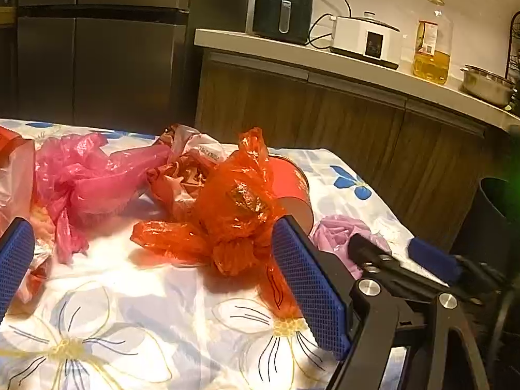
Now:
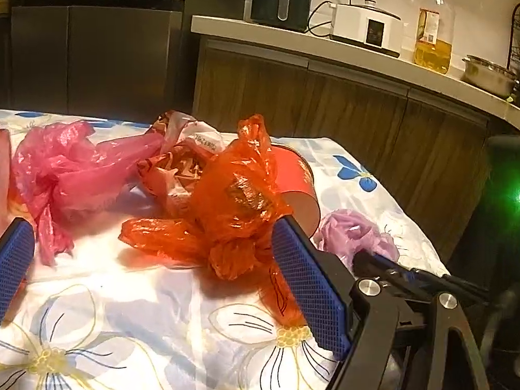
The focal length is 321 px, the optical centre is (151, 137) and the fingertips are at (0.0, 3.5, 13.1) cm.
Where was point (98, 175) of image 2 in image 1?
[112, 181]
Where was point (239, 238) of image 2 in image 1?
[239, 237]
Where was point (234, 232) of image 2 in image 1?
[234, 232]
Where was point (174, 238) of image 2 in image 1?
[180, 238]
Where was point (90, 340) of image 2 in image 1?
[105, 330]
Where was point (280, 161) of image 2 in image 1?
[277, 170]
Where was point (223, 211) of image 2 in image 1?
[224, 214]
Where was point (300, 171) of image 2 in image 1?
[295, 180]
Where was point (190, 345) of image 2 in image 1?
[195, 334]
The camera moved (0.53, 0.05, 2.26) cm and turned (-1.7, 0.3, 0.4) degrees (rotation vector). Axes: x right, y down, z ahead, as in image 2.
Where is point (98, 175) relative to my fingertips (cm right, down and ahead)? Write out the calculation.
Same point in image 1: (112, 181)
Lens distortion: small
Without the rotation = (112, 181) rotated by (1.7, -0.3, -0.4) degrees = (111, 172)
Disparity in x = 111 − 98 = 13 px
Pixels from centre = 111 − 151 = -40 px
Depth = (focal length × move right − pixels from centre × move ahead) ÷ disparity = (321 × 0.53 − (-40) × 2.26) ÷ 13 = (170.13 − (-90.4)) ÷ 13 = 260.53 ÷ 13 = 20.0 cm
Right of the camera = (x − centre x) × depth ÷ focal length = (98 − 151) × 20.0 ÷ 321 = -3.3 cm
Down from the camera = (y − centre y) × depth ÷ focal length = (175 − 137) × 20.0 ÷ 321 = 2.4 cm
From the fingertips = (right, down, depth) − fingertips = (-3.3, 2.4, 20.0) − (0.0, 3.5, 13.1) = (-3.3, -1.1, 6.9) cm
Would the fingertips close on that exact spot? no
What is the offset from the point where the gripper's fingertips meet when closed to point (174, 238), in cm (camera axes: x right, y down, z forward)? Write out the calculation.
Same point in image 1: (180, 238)
Lens distortion: too large to triangulate
Depth ≈ 19.5 cm
Right of the camera ≈ 1.4 cm
Down from the camera ≈ 6.3 cm
From the fingertips = (right, down, depth) − fingertips = (1.4, 6.3, 19.5) − (0.0, 3.5, 13.1) = (1.4, 2.8, 6.4) cm
Would the fingertips close on that exact spot? no
